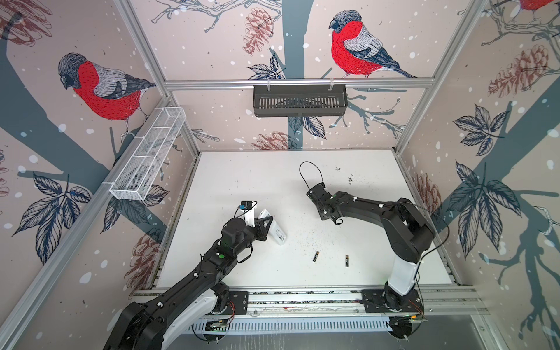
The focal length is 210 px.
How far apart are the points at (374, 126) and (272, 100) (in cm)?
58.6
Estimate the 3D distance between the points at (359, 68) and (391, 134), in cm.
46.2
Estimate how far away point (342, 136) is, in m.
1.230
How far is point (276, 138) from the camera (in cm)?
124.5
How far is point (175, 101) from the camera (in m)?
1.041
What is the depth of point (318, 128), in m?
1.201
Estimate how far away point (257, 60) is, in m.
0.918
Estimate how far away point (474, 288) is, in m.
0.773
